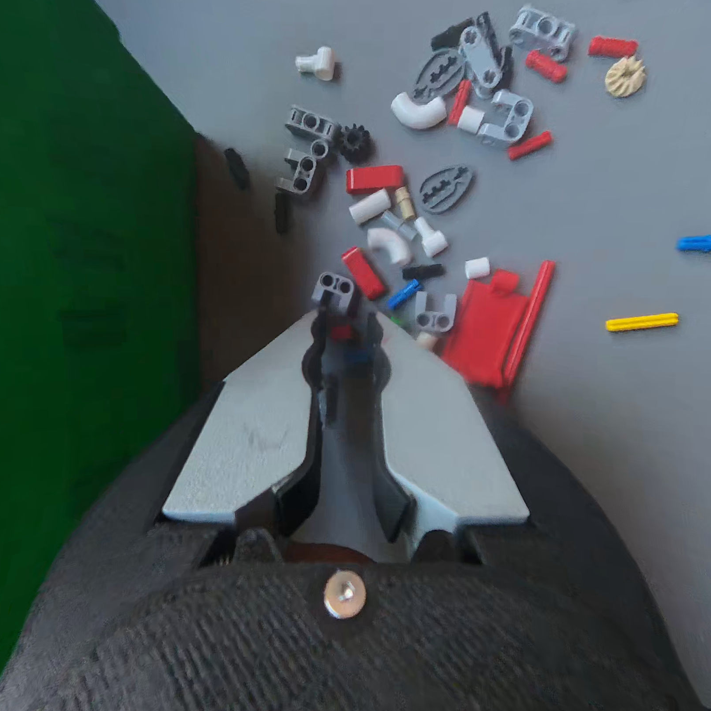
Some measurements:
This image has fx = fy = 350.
Query: What distance is there between the small grey two-holed connector brick @ (335, 288) and the grey tabletop @ (611, 473)?
(1) 5.4 inches
(2) 3.3 inches
(3) 1.9 inches
(4) 1.2 inches
Result: 1
Query: Given 8 inches, is the small grey two-holed connector brick @ (335, 288) nearer the camera than that?
(1) Yes
(2) No
Result: 1
Query: What's the depth of the surface at (176, 402) in this frame?
(1) 5.8 inches
(2) 10.4 inches
Result: 1
Query: The surface at (132, 331) vs the surface at (706, 612): is the first one farther from the camera?
(1) Yes
(2) No
Result: 2
Query: How much distance separates the camera from the grey tabletop @ (611, 473)?
(1) 10.8 inches
(2) 5.9 inches
Result: 2
